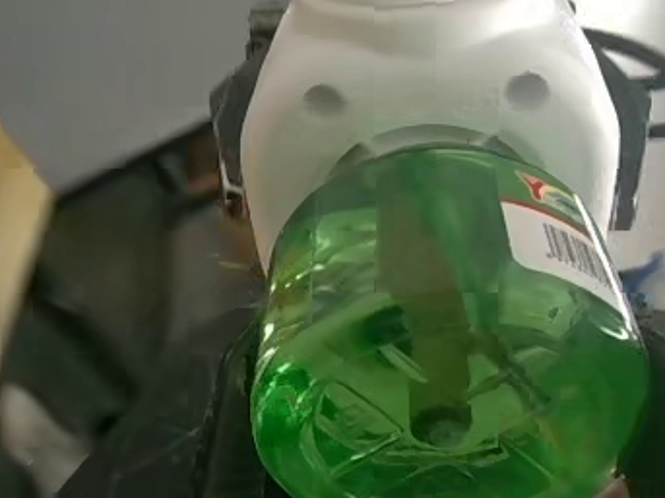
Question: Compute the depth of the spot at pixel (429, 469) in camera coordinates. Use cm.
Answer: 7.7 cm.

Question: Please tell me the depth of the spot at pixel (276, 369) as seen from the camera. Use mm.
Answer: 75 mm.

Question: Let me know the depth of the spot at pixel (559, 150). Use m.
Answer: 0.103 m.

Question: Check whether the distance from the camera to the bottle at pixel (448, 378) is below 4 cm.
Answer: Nope.

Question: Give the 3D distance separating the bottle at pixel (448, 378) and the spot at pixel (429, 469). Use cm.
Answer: 1.1 cm.

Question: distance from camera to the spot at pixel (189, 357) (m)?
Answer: 0.082 m.

